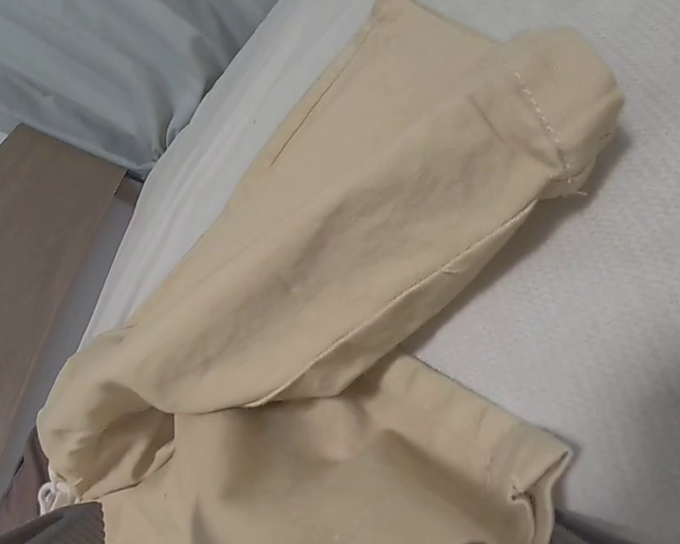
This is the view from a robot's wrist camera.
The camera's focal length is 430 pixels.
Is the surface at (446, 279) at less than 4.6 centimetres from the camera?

Nope

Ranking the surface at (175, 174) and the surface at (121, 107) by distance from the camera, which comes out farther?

The surface at (121, 107)

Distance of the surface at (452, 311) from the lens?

12.5 centimetres

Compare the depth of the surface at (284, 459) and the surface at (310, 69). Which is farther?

The surface at (310, 69)

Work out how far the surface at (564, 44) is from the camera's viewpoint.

9.2 centimetres

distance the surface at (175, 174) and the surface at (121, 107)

57.1 centimetres

